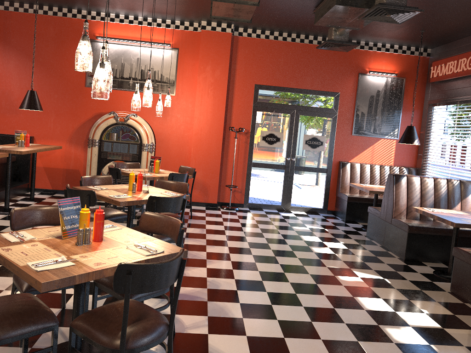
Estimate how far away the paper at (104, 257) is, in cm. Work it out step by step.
Endpoints: (71, 256), (146, 258)
Physical size: about 44.8 cm
Apparent size = sqrt((146 - 71)^2 + (258 - 256)^2) = 75 px
Focal length: about 410 px
Depth = focal length * physical size / apparent size = 410 * 44.8 / 75 = 244.9 cm
